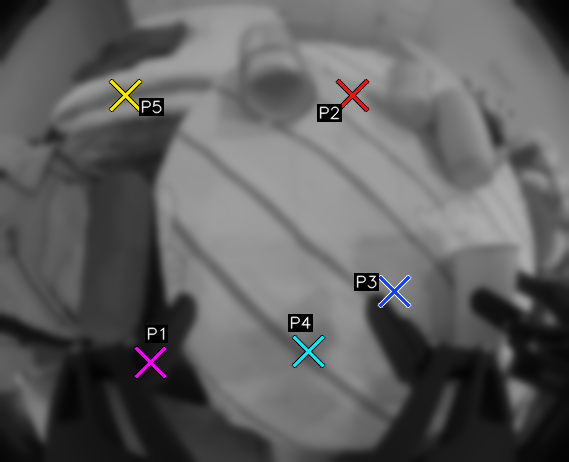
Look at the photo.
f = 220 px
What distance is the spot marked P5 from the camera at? 49.4 cm or so.
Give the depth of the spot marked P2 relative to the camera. I'd say 21.7 cm.
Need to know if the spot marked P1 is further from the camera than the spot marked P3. no
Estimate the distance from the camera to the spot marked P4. Roughly 13.3 cm from the viewpoint.
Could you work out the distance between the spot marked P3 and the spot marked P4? They're about 8.0 cm apart.
